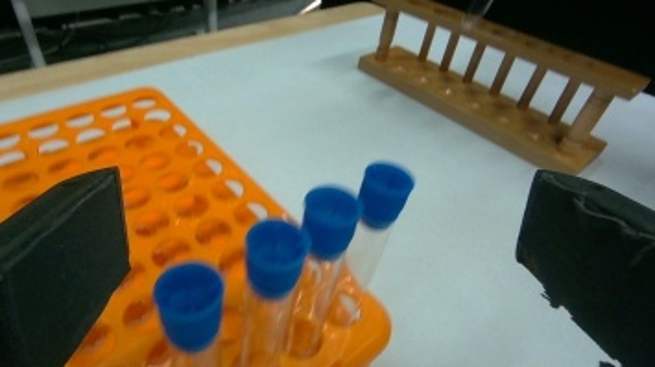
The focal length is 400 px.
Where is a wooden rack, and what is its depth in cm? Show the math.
Pixel: (554, 144)
Edge pixels: (379, 45), (597, 123)
Size in pixels = sqrt((597 - 379)^2 + (123 - 45)^2) = 232 px
Physical size ≈ 21.4 cm
Depth = focal length * physical size / size in pixels = 400 * 21.4 / 232 = 36.9 cm
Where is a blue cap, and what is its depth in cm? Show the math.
Pixel: (190, 286)
Edge pixels: (188, 262), (188, 351)
Size in pixels = 351 - 262 = 89 px
Physical size ≈ 2.1 cm
Depth = focal length * physical size / size in pixels = 400 * 2.1 / 89 = 9.4 cm
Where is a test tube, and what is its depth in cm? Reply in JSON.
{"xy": [277, 242], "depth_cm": 10.5}
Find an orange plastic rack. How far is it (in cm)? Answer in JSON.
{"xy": [196, 201], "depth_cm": 21.8}
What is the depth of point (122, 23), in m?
2.071
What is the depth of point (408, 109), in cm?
40.0
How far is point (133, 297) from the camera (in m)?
0.168
